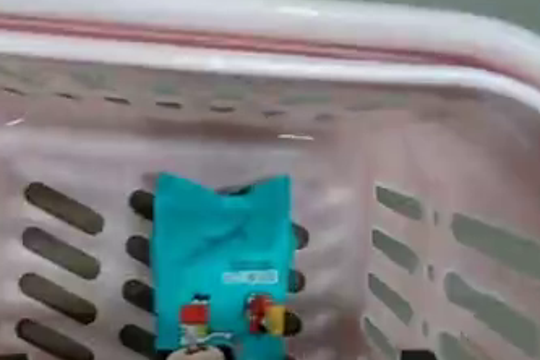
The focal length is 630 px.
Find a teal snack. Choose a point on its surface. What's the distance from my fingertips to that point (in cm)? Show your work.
Where the fingertips would meet: pixel (220, 355), depth: about 15.6 cm
Teal snack: pixel (222, 247), depth: about 22.2 cm
Forward = object depth - fingertip depth = 22.2 - 15.6 = 6.6 cm
Right of the fingertips: about -0.3 cm
Down from the fingertips: about -1.5 cm
Straight-line distance = sqrt(forward^2 + right^2 + down^2) = sqrt(6.6^2 + (-0.3)^2 + (-1.5)^2) = 6.8 cm
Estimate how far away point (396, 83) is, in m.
0.103
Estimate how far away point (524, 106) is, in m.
0.104
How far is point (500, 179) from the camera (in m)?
0.138
